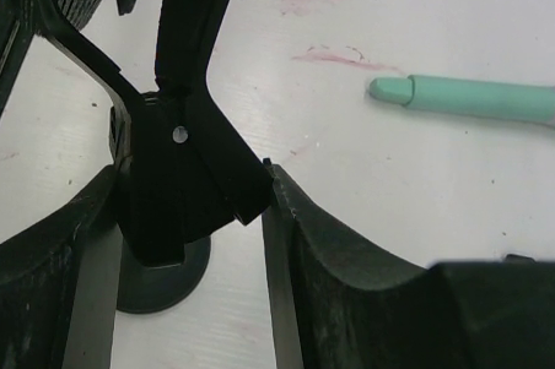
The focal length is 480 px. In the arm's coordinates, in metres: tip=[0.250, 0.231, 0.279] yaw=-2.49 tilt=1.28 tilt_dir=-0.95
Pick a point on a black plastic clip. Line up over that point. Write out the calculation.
Black plastic clip: at (182, 148)
Going straight down, the gripper lands at: (196, 177)
Gap right in the picture ≈ -0.004 m
Gap up in the picture ≈ 0.001 m
Picture right, in the arm's axes = (cos(yaw), sin(yaw)) = (cos(-2.49), sin(-2.49)) = (-0.795, -0.606)
Picture up, in the arm's axes = (-sin(yaw), cos(yaw)) = (0.606, -0.795)
Move = gap right × picture right + gap up × picture up = -0.004 × (-0.795, -0.606) + 0.001 × (0.606, -0.795) = (0.004, 0.002) m
Goal = tip + move = (0.250, 0.231) + (0.004, 0.002) = (0.254, 0.233) m
Distance to move = √(0.004² + 0.002²) = 0.004 m
Already lined up (within 0.02 m)? 0.004 < 0.02, so yes
